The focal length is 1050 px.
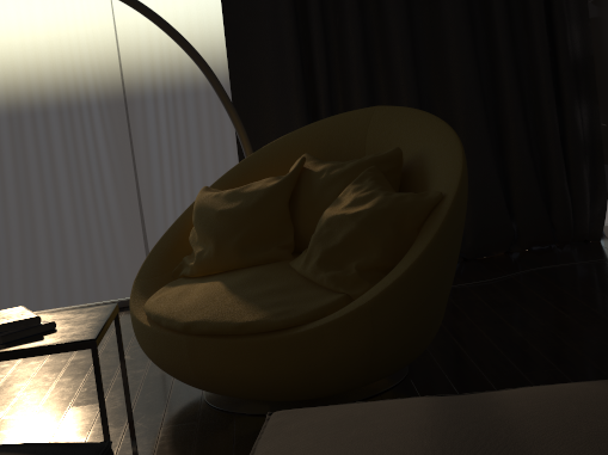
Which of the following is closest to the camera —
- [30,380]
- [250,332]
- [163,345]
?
[250,332]

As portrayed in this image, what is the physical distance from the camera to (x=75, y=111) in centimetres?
585

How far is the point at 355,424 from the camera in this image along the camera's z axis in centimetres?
223

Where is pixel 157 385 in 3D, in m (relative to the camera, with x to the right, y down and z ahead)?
(-0.60, 0.63, 4.34)

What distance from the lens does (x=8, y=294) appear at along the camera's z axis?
5882 mm

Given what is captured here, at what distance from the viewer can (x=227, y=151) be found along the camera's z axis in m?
5.98

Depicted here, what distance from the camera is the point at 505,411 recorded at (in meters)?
2.13

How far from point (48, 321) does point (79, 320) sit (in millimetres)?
103

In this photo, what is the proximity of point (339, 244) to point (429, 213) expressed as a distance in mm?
330

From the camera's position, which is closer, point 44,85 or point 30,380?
point 30,380

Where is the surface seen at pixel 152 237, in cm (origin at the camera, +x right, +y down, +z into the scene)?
(-86, 5, 599)

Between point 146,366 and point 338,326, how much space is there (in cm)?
153

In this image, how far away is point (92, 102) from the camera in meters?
5.82

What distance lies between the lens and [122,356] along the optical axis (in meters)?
3.16

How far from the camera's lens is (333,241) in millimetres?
3701

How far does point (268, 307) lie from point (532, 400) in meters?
1.53

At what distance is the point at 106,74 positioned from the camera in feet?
19.1

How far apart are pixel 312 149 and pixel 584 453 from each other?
110 inches

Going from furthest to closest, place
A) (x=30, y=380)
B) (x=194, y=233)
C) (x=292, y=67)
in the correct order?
(x=292, y=67), (x=30, y=380), (x=194, y=233)

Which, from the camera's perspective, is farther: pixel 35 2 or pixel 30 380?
pixel 35 2

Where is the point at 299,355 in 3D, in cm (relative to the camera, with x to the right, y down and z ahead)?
(-2, 41, 345)

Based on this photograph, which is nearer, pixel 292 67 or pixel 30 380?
pixel 30 380

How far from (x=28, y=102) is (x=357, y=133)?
2.30 metres
